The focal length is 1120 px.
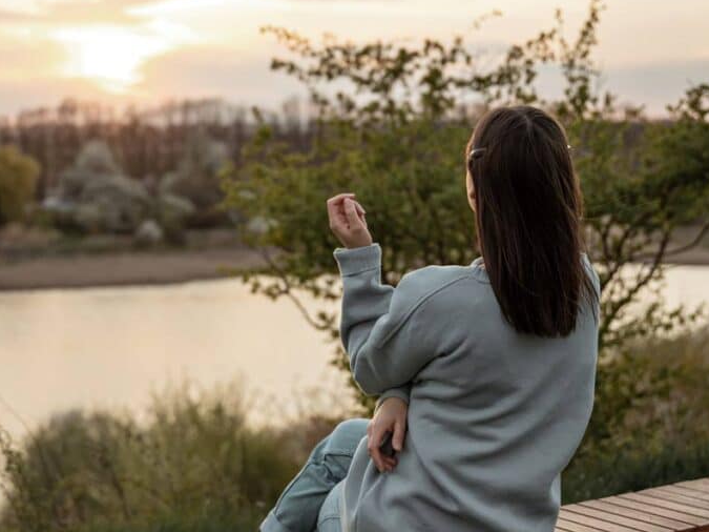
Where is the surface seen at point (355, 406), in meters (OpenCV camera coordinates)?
(0.01, 0.74, 5.90)

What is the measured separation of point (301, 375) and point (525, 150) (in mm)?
6432

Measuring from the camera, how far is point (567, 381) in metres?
2.03

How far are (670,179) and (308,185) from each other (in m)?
1.54

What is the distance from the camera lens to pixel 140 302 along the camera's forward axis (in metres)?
17.0

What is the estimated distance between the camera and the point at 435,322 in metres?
1.89

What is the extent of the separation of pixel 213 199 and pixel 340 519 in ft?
73.4

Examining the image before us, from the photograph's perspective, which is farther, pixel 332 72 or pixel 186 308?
pixel 186 308

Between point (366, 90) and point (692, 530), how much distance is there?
3054 mm

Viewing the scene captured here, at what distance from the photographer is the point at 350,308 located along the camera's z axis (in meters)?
2.00

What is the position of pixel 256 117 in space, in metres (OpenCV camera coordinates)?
(-0.44, -0.67, 5.05)

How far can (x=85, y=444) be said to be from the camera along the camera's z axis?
7.22 m

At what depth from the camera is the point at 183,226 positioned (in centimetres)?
2261

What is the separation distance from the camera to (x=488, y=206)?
1949mm

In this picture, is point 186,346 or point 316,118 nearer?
point 316,118

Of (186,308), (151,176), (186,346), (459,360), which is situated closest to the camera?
(459,360)

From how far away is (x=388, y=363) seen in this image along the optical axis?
1939 millimetres

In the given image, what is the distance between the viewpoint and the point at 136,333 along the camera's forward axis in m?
13.5

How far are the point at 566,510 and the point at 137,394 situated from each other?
655cm

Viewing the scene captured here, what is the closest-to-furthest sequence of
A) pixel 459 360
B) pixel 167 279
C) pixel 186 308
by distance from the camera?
pixel 459 360 < pixel 186 308 < pixel 167 279

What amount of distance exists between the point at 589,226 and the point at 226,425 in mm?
2722

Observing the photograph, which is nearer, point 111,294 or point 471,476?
point 471,476

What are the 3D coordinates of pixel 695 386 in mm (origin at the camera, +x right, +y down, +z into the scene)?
(2013, 711, 6750)
